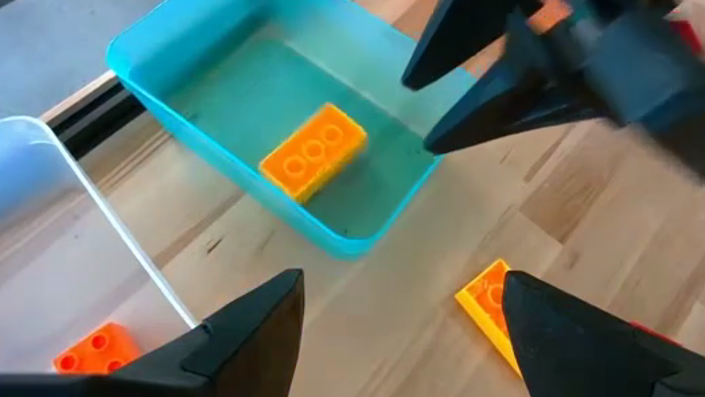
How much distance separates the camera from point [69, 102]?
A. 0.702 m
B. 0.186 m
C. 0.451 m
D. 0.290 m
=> D
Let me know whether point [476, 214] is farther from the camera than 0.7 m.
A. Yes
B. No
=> B
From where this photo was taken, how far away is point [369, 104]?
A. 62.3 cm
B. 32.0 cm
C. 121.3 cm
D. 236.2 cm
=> B
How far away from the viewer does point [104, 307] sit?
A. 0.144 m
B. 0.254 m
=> B
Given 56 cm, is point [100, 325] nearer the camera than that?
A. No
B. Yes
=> B
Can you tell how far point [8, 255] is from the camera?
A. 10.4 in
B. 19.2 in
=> A
